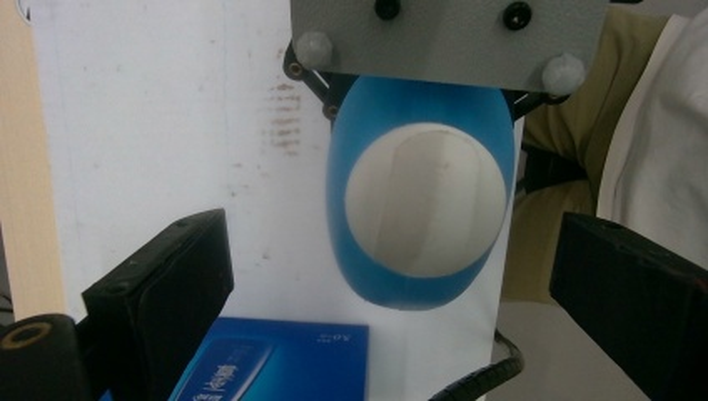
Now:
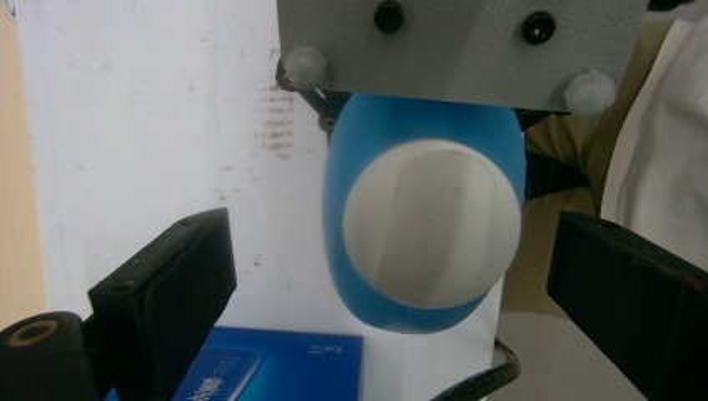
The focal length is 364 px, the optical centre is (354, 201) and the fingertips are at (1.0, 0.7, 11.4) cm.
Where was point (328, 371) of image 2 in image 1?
[336, 359]
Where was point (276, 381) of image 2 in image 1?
[287, 368]
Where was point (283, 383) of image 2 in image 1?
[294, 369]
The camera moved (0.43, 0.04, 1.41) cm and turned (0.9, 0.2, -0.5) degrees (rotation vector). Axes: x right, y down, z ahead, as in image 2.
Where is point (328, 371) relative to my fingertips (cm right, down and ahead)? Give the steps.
In image 1: (336, 359)
Lens distortion: small
With the camera's turn undone = (336, 359) rotated by (-0.9, -0.2, 0.5) degrees = (333, 366)
Disparity in x = 333 − 328 = 5 px, too small to triangulate
Depth by eye ≈ 33.2 cm
Right of the camera ≈ -2.4 cm
Down from the camera ≈ 15.7 cm
From the fingertips = (right, down, depth) − fingertips = (-2.4, 15.7, 33.2) − (1.0, 0.7, 11.4) = (-3.4, 15.0, 21.8) cm
Would the fingertips close on that exact spot? no
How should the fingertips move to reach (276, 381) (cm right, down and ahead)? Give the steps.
In image 1: (287, 368)
Lens distortion: small
With the camera's turn undone = (287, 368) rotated by (-0.9, -0.2, 0.5) degrees = (284, 374)
Disparity in x = 284 − 276 = 8 px, too small to triangulate
Depth by eye ≈ 31.8 cm
Right of the camera ≈ -6.9 cm
Down from the camera ≈ 15.9 cm
From the fingertips = (right, down, depth) − fingertips = (-6.9, 15.9, 31.8) − (1.0, 0.7, 11.4) = (-7.9, 15.2, 20.4) cm
Would the fingertips close on that exact spot? no
